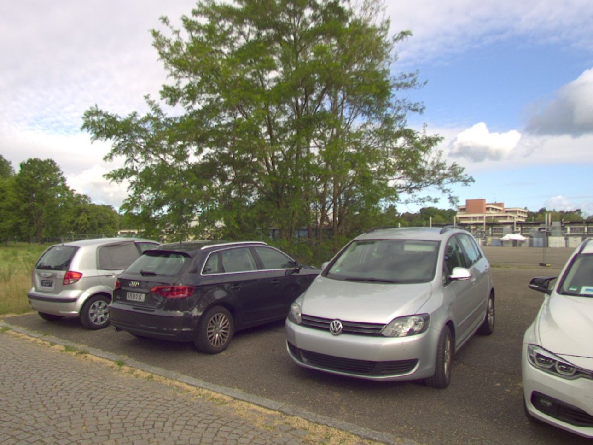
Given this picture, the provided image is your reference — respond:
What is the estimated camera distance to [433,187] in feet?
56.7

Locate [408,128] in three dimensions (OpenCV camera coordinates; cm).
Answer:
(412, -337, 1746)

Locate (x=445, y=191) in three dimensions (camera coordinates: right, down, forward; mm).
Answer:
(5225, -1042, 16636)

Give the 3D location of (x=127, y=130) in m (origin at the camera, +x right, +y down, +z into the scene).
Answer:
(-4.52, -2.40, 11.99)

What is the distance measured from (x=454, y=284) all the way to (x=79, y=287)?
5.58 meters

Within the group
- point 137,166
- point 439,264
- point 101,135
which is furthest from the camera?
point 137,166

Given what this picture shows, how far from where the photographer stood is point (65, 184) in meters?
58.5

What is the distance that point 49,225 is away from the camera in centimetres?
5571

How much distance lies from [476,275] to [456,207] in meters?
12.1

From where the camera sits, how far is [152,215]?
1301cm

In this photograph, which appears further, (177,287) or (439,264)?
(439,264)

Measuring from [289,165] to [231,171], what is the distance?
2383 mm

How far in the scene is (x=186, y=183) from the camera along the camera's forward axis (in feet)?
38.8

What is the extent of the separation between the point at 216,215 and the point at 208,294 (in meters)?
5.29

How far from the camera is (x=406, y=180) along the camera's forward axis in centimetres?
1613

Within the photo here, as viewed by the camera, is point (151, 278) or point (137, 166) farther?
point (137, 166)

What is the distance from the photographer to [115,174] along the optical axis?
34.9 ft

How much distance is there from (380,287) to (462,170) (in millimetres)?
12303

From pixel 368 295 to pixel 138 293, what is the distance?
117 inches

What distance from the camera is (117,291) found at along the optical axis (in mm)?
6199

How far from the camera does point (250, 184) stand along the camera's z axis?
13.8 meters

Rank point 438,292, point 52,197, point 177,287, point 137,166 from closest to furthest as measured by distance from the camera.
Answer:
point 438,292, point 177,287, point 137,166, point 52,197

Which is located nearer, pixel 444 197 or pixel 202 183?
pixel 202 183
